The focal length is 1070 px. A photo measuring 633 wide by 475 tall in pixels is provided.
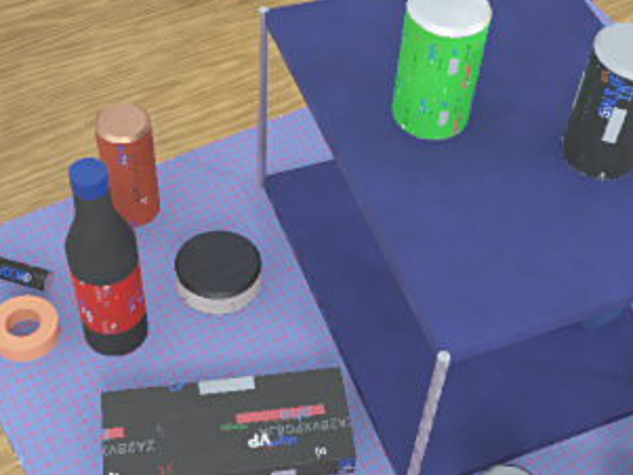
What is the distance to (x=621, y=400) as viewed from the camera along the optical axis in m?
1.01

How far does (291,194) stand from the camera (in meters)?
1.16

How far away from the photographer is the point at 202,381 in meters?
0.99

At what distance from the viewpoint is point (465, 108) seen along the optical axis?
881 mm

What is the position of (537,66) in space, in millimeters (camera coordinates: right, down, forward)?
(203, -157, 965)

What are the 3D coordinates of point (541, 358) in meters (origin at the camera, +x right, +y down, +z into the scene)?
(0.224, 0.120, 1.041)

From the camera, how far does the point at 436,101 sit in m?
0.86

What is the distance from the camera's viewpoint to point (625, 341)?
3.471 ft

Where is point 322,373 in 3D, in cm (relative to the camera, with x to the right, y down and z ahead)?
(0.7, 12.7, 99.9)

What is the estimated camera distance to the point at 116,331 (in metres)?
1.01

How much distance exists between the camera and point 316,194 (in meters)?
1.16

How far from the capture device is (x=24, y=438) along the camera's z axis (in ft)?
3.23
